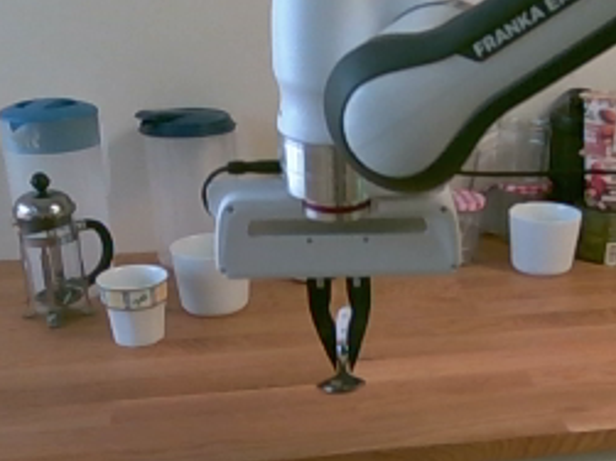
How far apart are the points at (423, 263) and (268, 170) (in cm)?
14.4
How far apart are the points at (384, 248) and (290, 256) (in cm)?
7.5
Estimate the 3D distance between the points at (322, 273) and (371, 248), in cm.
4.6
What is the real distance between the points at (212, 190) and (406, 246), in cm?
16.0
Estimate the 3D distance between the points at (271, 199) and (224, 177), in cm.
4.2
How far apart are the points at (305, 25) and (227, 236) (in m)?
0.19
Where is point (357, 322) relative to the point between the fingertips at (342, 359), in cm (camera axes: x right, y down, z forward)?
1.3, -3.1, -3.4
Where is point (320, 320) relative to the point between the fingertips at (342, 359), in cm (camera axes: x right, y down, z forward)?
-1.8, -3.3, -3.6
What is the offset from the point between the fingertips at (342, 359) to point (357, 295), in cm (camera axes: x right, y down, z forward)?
1.3, -5.3, -4.9
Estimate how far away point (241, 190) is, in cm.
76.9
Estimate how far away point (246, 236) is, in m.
0.79
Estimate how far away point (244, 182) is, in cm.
77.4
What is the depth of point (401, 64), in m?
0.58
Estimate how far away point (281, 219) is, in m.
0.78
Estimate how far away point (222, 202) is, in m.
0.77
